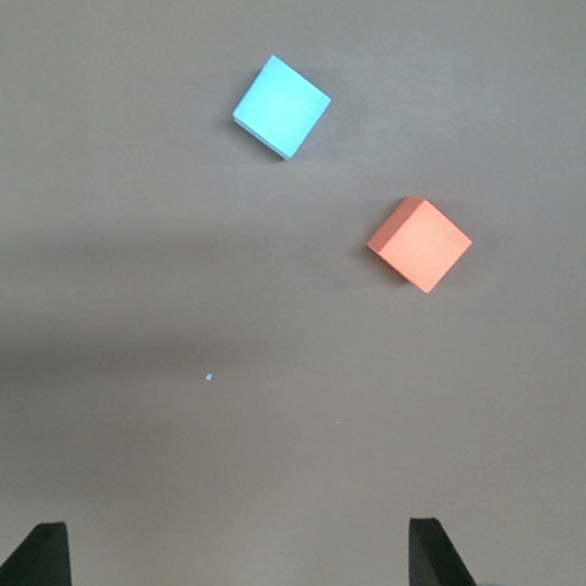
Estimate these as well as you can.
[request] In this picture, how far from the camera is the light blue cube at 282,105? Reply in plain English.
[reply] The distance between the camera and the light blue cube at 282,105 comes out to 48.1 cm.
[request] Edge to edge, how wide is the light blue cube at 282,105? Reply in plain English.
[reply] The light blue cube at 282,105 is roughly 6.0 cm across.
